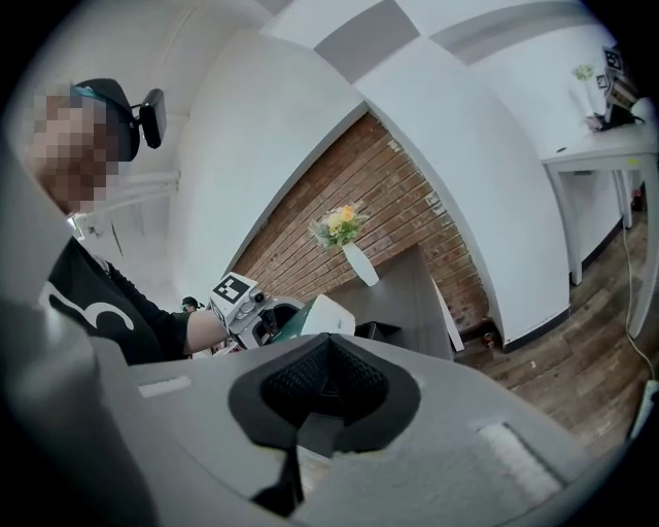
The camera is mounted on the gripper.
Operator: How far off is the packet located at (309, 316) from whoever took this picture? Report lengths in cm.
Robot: 18.4
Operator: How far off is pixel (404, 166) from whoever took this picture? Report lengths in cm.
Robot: 62.0
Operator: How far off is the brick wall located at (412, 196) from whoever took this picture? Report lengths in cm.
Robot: 65.3
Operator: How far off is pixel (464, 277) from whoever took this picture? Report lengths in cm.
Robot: 66.1
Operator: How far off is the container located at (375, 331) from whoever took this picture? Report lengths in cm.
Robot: 22.7
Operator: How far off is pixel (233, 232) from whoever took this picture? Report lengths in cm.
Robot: 108.4
